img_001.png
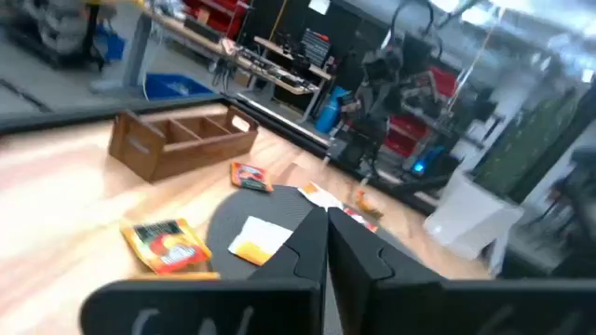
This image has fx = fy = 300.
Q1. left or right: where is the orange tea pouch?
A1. Left

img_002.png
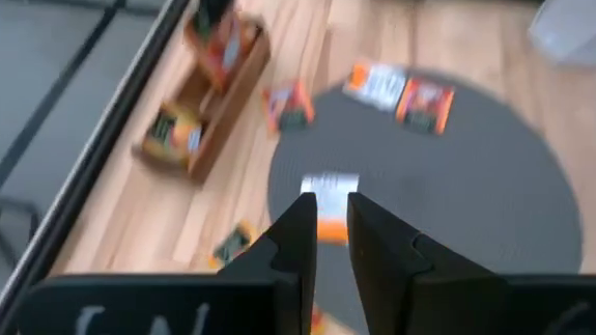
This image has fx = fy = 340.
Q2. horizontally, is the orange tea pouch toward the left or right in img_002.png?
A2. Right

